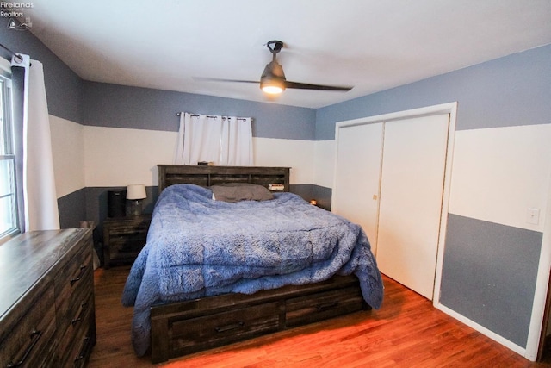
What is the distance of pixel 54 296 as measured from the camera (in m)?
1.21

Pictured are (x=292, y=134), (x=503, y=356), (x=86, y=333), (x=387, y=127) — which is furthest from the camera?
(x=292, y=134)

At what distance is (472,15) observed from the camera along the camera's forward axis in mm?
1572

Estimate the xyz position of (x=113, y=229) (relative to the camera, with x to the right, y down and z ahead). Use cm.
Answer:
(-198, 56, 321)

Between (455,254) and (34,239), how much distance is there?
3.27m

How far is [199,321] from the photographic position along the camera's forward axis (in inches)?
75.0

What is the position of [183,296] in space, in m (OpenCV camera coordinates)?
(-0.64, 0.79, 1.85)

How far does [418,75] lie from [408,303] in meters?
2.34

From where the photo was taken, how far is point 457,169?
247 cm

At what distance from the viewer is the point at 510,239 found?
6.89ft

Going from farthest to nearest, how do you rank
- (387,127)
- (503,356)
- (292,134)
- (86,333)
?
1. (292,134)
2. (387,127)
3. (503,356)
4. (86,333)

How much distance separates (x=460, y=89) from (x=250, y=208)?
2.41 metres

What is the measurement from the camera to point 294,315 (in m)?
2.22

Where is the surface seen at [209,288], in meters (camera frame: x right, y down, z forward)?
(-0.48, 0.76, 1.92)

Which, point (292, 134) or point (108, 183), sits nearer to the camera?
point (108, 183)

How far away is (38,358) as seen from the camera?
1.04m

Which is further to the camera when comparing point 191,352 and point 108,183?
point 108,183

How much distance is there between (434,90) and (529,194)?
1289 mm

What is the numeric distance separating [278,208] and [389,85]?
6.40 ft

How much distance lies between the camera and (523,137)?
202 cm

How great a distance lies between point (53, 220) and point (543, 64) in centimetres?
378

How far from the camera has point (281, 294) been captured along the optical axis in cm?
213

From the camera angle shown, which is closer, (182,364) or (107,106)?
(182,364)
